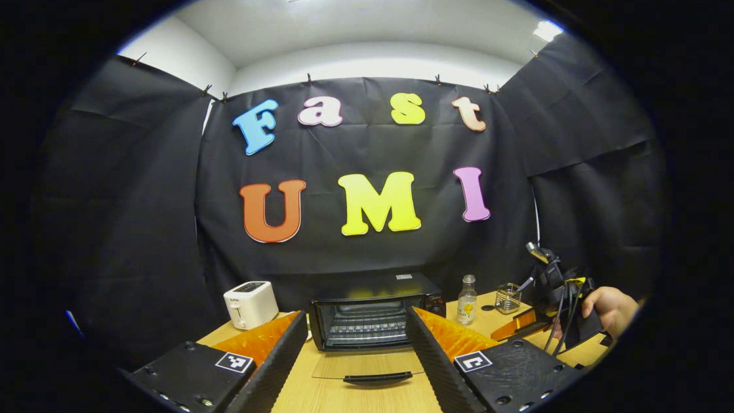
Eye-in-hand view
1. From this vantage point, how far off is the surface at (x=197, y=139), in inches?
27.5 inches.
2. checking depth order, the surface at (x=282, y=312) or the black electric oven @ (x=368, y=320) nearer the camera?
The black electric oven @ (x=368, y=320).
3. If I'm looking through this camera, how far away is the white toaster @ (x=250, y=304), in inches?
19.2 inches.
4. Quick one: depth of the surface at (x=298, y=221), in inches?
31.4 inches.
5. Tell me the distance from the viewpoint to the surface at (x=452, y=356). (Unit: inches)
2.6 inches.
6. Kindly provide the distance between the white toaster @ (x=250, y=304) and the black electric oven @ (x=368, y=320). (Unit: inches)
14.3 inches.
